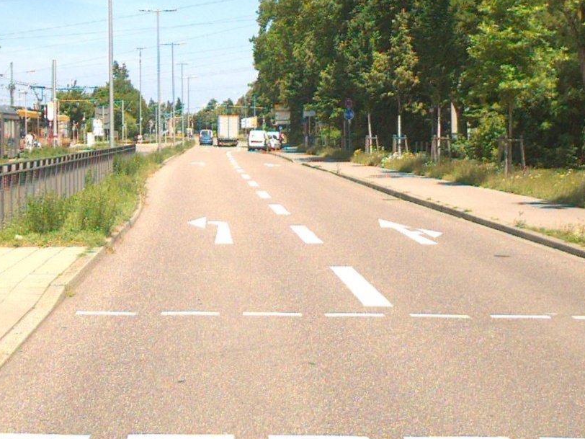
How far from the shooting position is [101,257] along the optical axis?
1371cm

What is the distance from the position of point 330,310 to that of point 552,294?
2.44 meters

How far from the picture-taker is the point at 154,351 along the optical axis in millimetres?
8099

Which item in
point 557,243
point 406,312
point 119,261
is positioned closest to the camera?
point 406,312

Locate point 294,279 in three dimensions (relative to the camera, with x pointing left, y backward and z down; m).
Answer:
(-0.01, -12.25, 0.59)

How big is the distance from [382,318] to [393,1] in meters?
50.8

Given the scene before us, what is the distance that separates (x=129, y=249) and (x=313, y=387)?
834 cm

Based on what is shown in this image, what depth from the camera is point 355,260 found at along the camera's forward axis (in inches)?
554

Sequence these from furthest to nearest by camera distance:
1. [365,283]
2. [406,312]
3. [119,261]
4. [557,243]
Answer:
[557,243] > [119,261] > [365,283] > [406,312]

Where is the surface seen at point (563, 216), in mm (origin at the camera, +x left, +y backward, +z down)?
(-4602, -20046, -55)

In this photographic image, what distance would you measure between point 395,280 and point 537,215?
8.85m

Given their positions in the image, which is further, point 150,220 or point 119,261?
point 150,220

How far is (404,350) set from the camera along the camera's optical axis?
8.31 meters

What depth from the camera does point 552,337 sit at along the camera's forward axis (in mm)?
8955

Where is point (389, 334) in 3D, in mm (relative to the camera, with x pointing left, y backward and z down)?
(-731, -8981, 826)

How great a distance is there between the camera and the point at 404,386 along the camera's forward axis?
7133 millimetres

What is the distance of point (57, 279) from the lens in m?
11.1

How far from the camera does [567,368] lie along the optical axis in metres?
7.93

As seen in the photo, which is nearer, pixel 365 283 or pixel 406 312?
pixel 406 312

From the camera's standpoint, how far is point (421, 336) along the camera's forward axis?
353 inches

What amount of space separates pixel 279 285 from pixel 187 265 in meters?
2.06

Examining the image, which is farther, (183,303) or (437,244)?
(437,244)

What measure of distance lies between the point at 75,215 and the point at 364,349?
1101 cm
